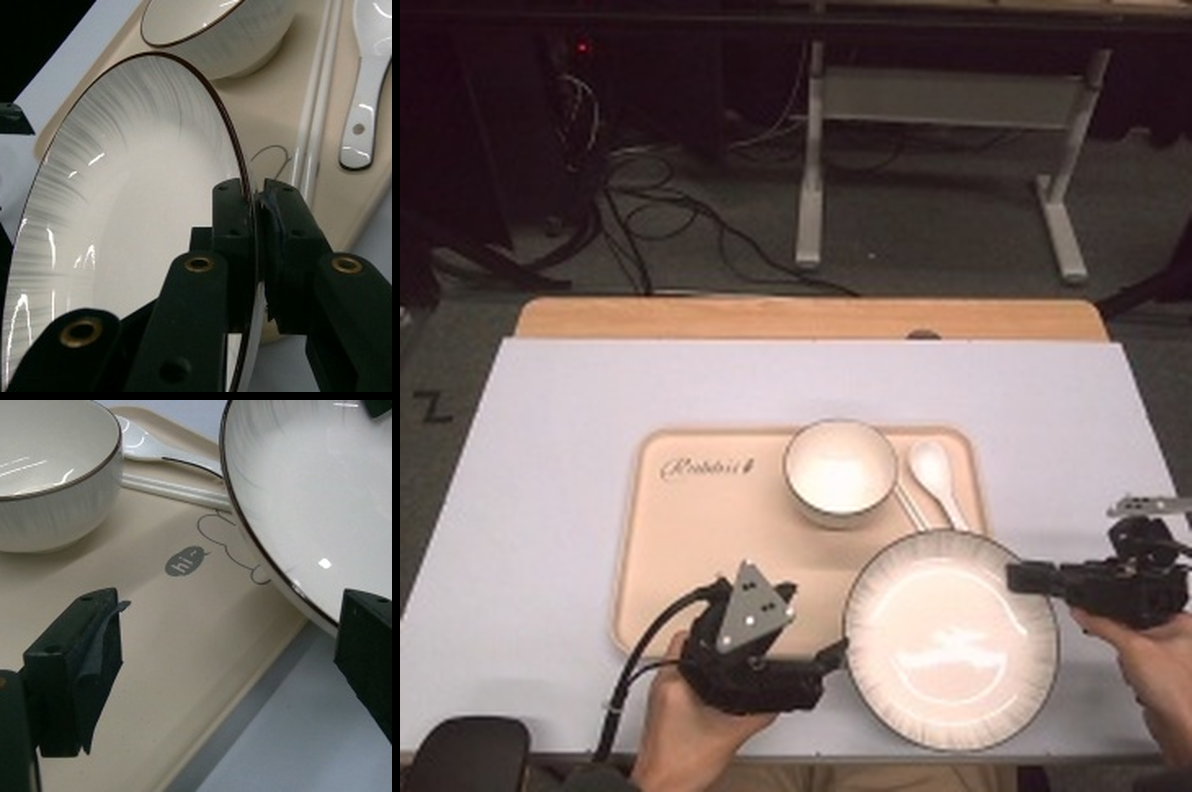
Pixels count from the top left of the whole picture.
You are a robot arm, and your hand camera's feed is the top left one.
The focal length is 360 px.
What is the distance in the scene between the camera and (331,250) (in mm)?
76

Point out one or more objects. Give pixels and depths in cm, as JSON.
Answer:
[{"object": "plate", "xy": [123, 203], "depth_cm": 21.4}]

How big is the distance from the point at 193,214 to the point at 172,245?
2.0 centimetres

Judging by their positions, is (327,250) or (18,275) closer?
(327,250)

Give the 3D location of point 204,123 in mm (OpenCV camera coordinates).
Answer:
(4, -33, 162)

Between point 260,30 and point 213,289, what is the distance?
0.194 meters

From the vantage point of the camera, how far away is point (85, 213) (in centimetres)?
22.8

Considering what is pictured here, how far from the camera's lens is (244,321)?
78mm

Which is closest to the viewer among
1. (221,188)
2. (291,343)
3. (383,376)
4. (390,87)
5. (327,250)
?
(383,376)

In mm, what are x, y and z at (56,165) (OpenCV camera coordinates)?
(-87, -19, 229)

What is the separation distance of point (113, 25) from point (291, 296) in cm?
50.2

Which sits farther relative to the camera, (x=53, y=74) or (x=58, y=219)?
(x=53, y=74)

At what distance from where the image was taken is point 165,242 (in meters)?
0.182

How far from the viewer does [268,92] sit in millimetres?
246

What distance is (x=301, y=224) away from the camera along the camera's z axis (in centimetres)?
8.1

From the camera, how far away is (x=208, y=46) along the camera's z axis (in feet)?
0.708

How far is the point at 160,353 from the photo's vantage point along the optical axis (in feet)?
0.167

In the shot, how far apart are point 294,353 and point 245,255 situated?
107 mm
